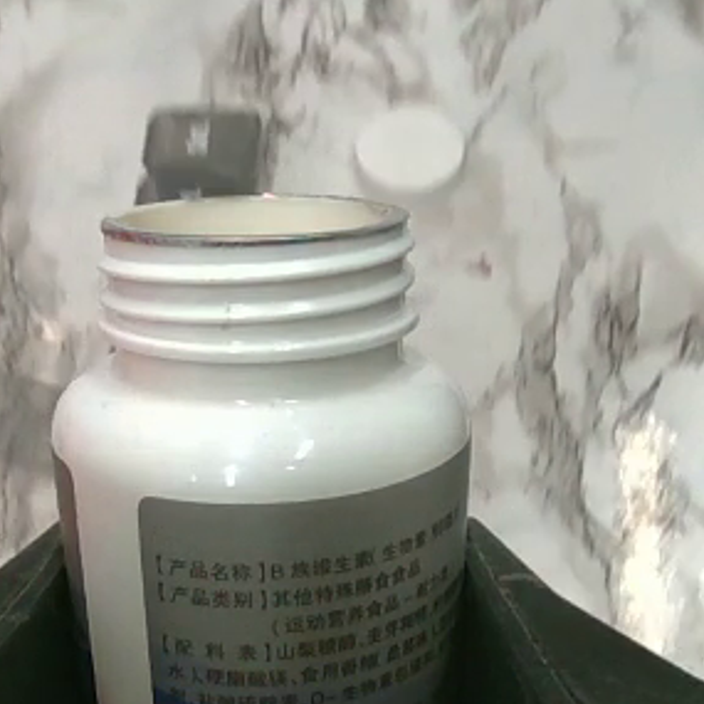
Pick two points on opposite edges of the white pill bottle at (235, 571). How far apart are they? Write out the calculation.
Actual span ≈ 4.4 cm
Endpoints: (70, 571), (460, 571)
Apparent span = 460 − 70 = 390 px
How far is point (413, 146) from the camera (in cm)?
34.0
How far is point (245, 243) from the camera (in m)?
0.092
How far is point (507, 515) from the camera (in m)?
0.293
